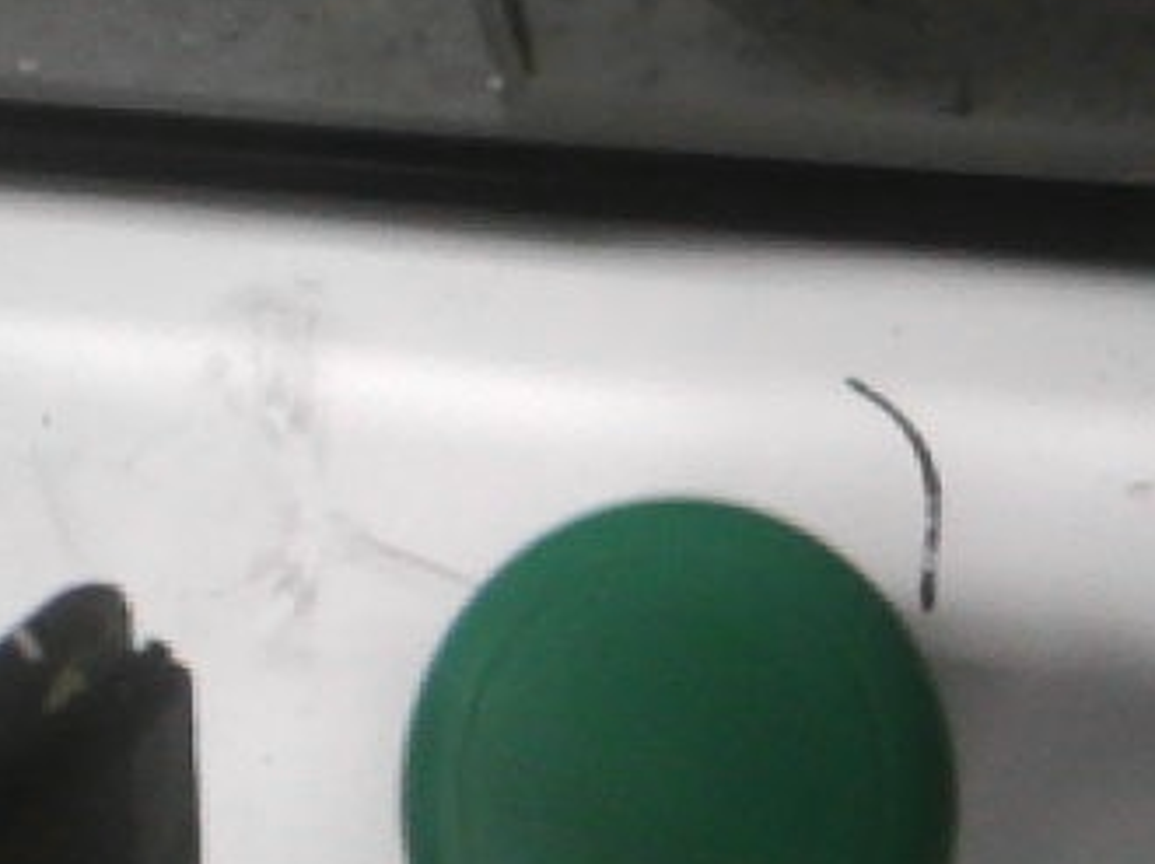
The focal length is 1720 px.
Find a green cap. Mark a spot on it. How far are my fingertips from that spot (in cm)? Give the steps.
Where the fingertips would meet: pixel (690, 698), depth ≈ 11.7 cm
Green cap: pixel (684, 795), depth ≈ 11.8 cm
Forward = object depth - fingertip depth = 11.8 - 11.7 = 0.1 cm
Right of the fingertips ≈ 0.0 cm
Down from the fingertips ≈ 0.7 cm
Total distance = sqrt(forward^2 + right^2 + down^2) = sqrt(0.1^2 + 0.0^2 + 0.7^2) = 0.7 cm
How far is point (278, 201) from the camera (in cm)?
21.9
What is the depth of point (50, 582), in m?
0.202
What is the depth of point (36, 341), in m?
0.213
